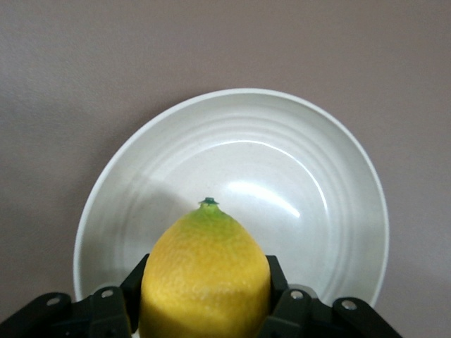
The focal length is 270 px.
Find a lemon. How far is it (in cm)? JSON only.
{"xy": [206, 284], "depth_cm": 11.1}
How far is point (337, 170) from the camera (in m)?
0.182
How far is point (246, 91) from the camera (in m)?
0.151
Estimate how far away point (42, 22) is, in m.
0.148
